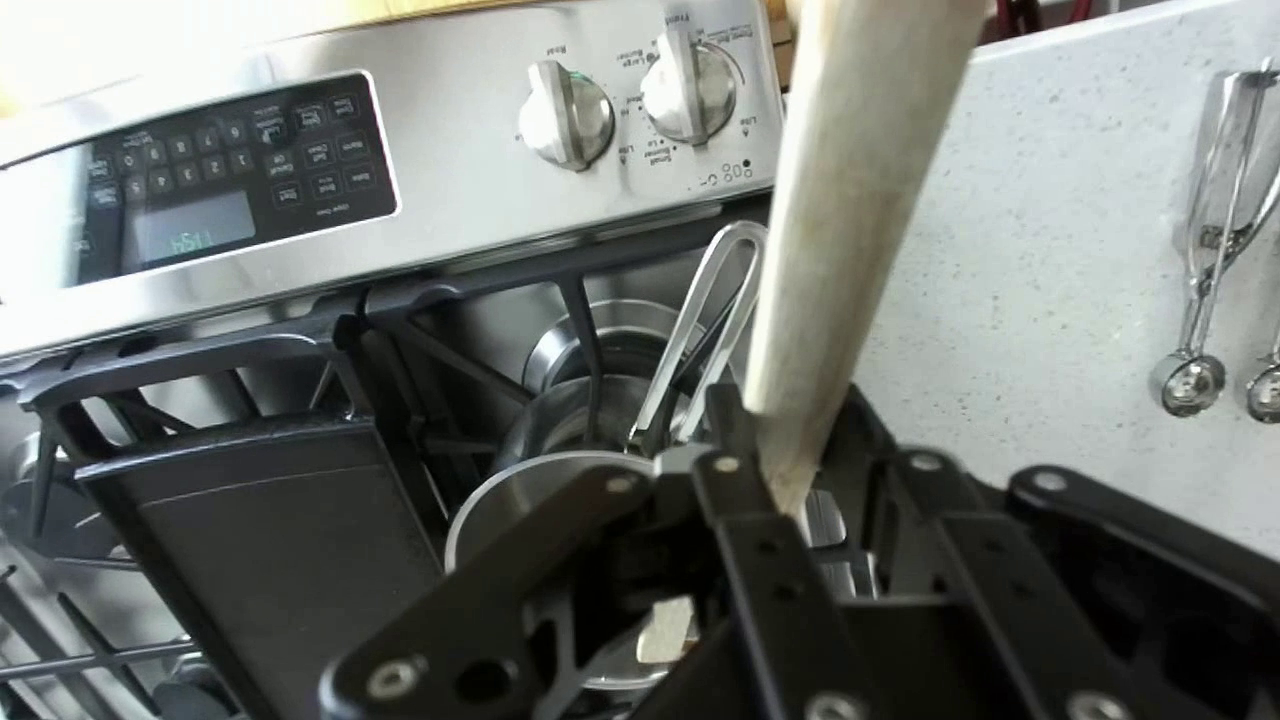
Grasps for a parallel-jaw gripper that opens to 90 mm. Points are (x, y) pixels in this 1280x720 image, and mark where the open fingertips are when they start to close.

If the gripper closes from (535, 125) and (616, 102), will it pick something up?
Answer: Yes

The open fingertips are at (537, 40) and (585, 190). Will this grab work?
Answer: Yes

